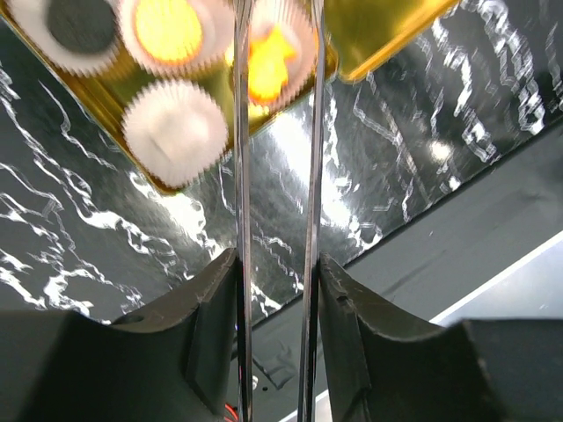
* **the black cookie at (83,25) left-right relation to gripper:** left
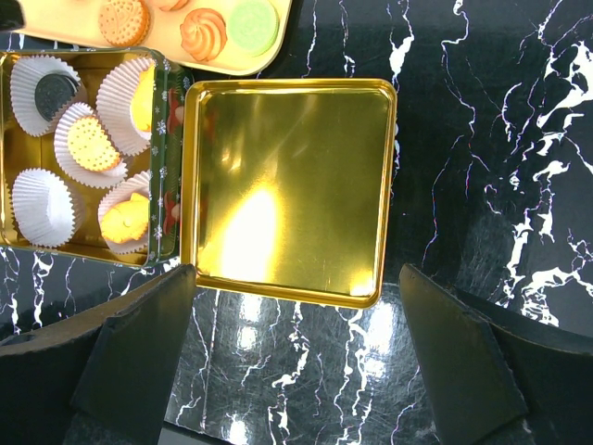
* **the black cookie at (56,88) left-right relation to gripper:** left
